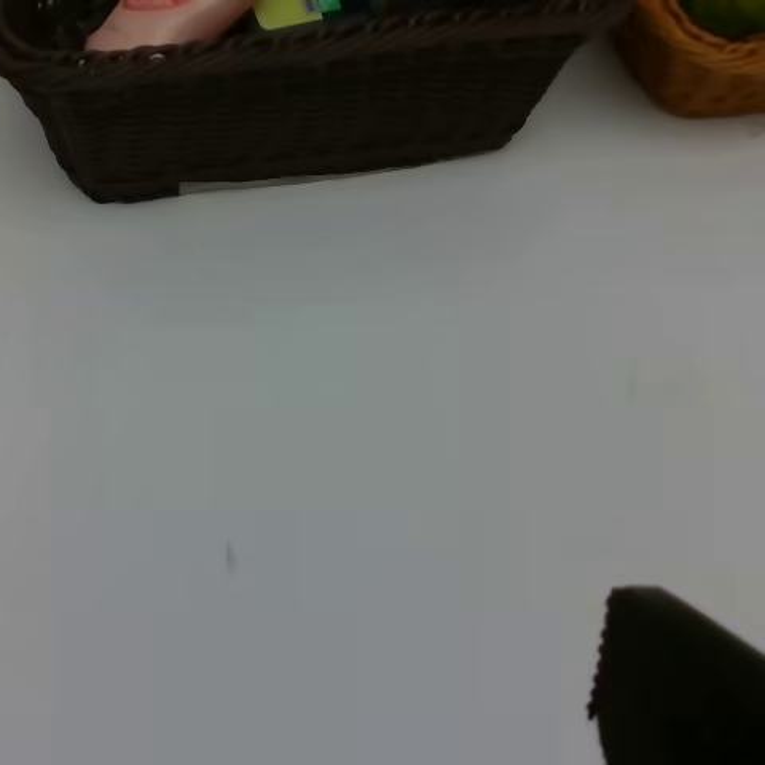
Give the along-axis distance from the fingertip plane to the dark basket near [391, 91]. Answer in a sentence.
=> Along the tool axis, the dark basket near [391, 91] sits beyond the tool tip by 0.364 meters.
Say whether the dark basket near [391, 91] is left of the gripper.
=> no
